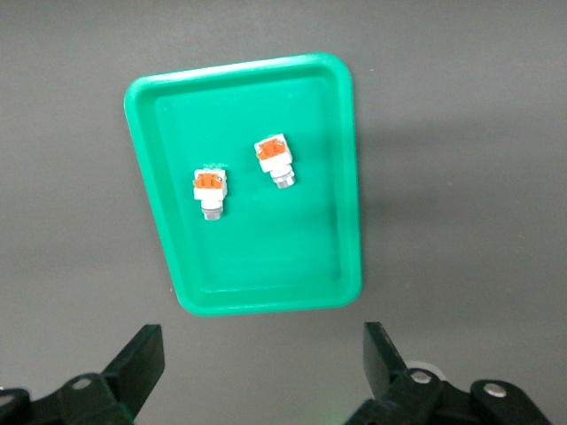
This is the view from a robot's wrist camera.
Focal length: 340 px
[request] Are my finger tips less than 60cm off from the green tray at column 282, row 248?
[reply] Yes.
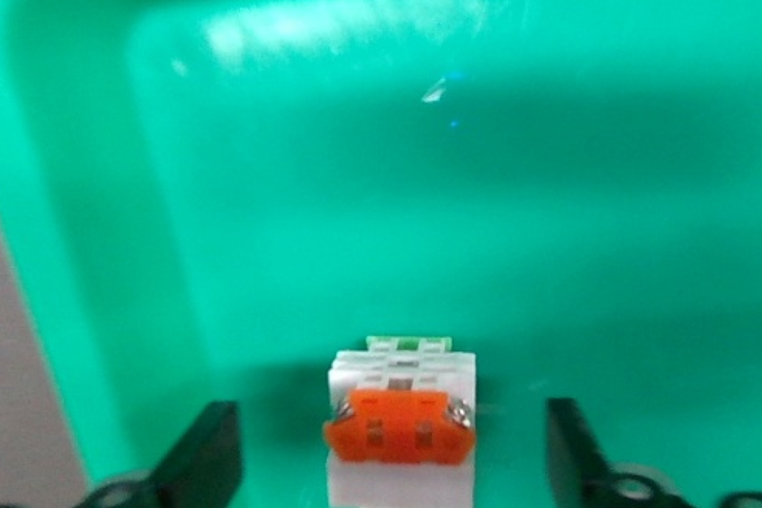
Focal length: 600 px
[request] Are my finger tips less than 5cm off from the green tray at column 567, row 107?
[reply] No.
